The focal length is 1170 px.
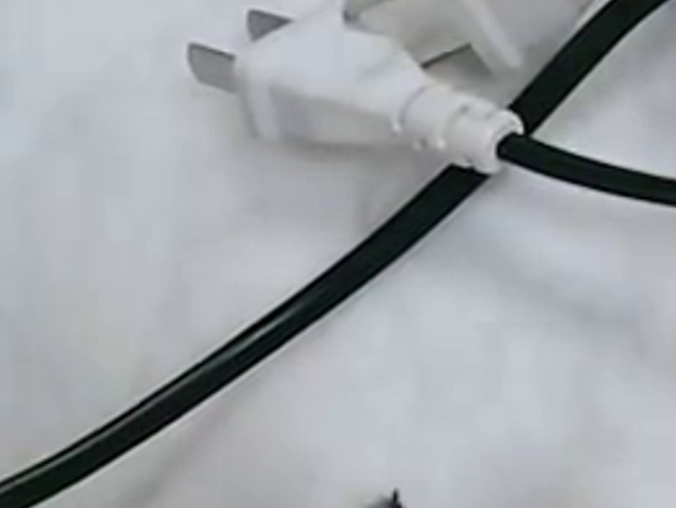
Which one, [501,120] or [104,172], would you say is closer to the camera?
[501,120]

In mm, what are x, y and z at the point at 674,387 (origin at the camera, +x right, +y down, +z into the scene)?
(41, 16, 139)

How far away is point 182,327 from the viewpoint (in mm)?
166

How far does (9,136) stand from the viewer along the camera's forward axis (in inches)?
7.19

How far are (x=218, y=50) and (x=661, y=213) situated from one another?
65mm

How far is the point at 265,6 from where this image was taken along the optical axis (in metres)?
0.173

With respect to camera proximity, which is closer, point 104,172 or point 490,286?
point 490,286

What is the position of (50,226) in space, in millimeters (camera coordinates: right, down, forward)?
(-42, -4, 177)

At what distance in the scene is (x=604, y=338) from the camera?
0.143m

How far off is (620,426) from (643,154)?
0.114 feet

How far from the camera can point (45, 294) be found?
6.90 inches

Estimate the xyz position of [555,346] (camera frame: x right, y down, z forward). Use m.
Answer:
(0.027, 0.011, 0.145)

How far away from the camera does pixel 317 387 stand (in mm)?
156

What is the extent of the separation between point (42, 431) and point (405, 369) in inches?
2.15

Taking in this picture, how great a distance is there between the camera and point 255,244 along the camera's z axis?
16.5 centimetres

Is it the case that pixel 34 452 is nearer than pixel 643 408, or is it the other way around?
pixel 643 408

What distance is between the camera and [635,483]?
0.138 meters

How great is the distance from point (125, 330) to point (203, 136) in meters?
0.030

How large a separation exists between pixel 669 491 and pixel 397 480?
0.034m

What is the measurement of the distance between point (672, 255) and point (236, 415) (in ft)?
0.201

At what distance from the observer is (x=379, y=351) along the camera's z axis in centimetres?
15.4
